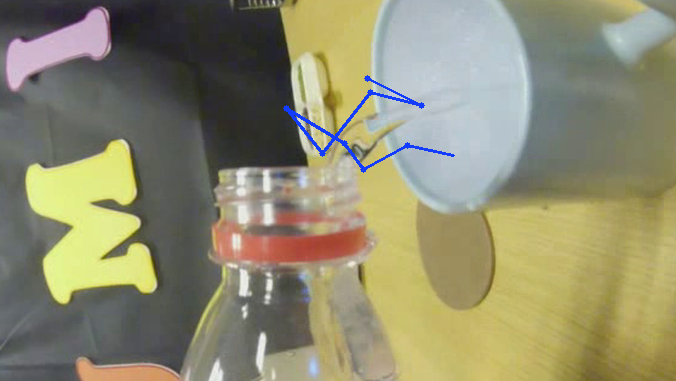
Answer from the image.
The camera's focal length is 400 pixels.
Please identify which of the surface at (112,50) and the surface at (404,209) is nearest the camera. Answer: The surface at (404,209).
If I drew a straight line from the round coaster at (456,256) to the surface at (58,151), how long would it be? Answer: 819mm.
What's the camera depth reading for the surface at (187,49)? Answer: 738mm.
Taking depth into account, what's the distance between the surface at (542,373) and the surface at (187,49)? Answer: 834mm.
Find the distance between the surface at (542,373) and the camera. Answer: 176mm.
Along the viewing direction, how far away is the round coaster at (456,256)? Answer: 262mm.
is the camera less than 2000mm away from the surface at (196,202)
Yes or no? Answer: Yes.
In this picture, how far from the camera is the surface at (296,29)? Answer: 630mm.
